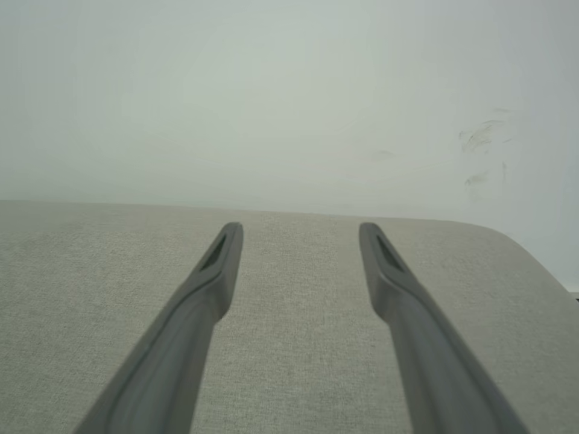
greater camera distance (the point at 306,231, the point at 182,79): point at 182,79
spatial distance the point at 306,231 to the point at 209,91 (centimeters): 35
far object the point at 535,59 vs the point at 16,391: point at 535,59
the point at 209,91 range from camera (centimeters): 58
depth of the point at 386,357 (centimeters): 27
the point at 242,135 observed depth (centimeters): 61
